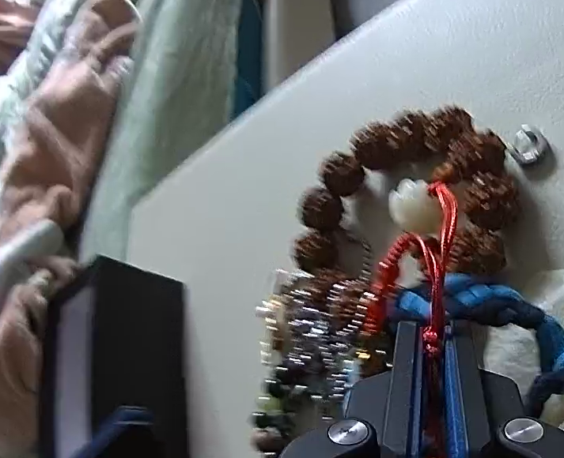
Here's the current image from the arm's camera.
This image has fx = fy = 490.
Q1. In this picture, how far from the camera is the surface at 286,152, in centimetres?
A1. 24.8cm

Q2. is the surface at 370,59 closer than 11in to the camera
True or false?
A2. true

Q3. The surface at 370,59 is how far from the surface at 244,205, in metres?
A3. 0.100m

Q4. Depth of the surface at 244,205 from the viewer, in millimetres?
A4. 261mm

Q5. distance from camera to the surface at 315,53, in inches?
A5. 29.9in

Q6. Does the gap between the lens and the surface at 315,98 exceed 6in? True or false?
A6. true

